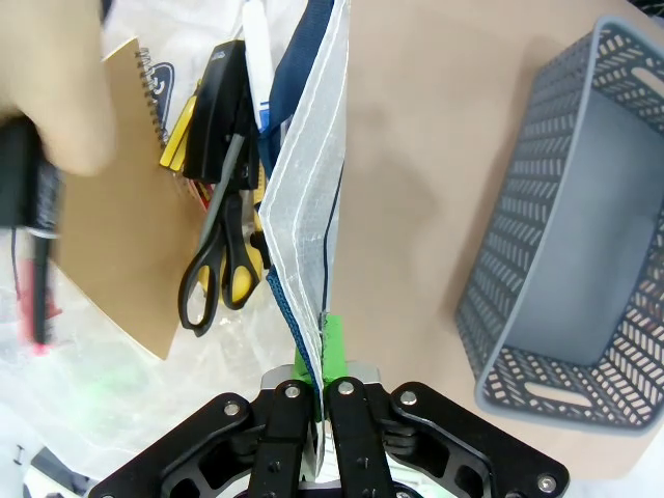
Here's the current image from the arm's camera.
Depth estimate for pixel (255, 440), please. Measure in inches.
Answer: Roughly 3.7 inches.
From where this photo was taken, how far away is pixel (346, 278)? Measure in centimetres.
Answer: About 36.1 centimetres from the camera.
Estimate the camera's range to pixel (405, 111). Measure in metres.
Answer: 0.326 metres or so.
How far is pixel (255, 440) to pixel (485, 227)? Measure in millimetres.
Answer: Somewhere around 309 millimetres.
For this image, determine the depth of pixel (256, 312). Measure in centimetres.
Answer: Around 36.3 centimetres.
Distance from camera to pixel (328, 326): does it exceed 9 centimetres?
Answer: yes
